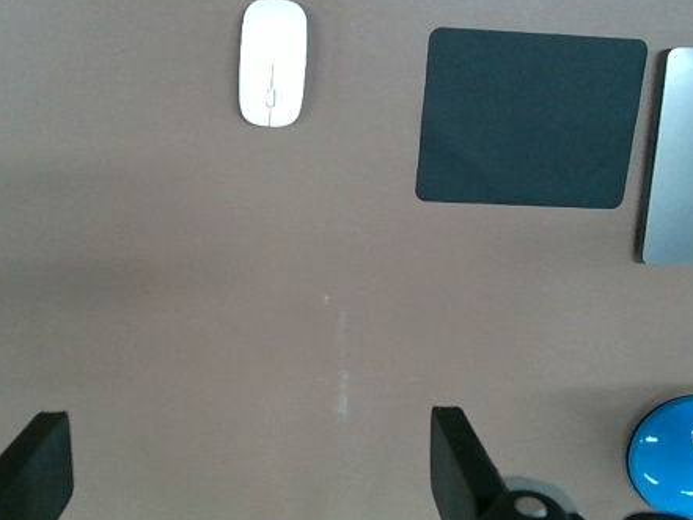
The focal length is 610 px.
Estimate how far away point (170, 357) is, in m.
0.611
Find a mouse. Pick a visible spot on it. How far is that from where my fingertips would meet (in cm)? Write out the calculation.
Where the fingertips would meet: at (254, 420), depth ≈ 16.4 cm
Mouse: at (275, 25), depth ≈ 53.4 cm
Forward = object depth − fingertip depth = 53.4 − 16.4 = 37.0 cm
Right of the fingertips ≈ -0.4 cm
Down from the fingertips ≈ -20.7 cm
Distance = √(forward² + right² + down²) = √(37.0² + (-0.4)² + (-20.7)²) = 42.4 cm
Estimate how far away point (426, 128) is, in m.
0.571
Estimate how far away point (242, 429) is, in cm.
63.2
